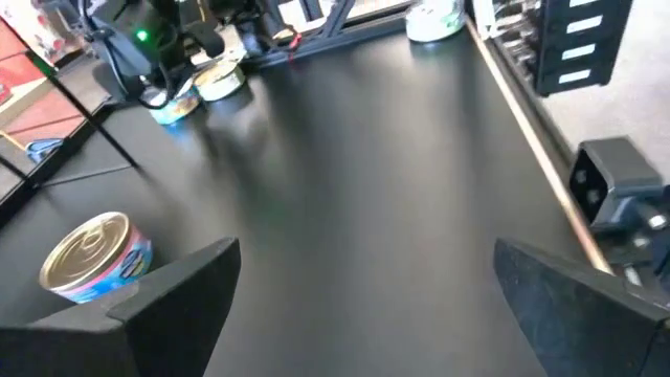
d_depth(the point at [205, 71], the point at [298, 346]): 14.1 inches.
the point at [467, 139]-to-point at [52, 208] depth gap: 6.2 inches.
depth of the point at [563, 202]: 9.7 inches.
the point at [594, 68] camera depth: 22.0 inches.
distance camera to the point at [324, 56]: 22.1 inches.
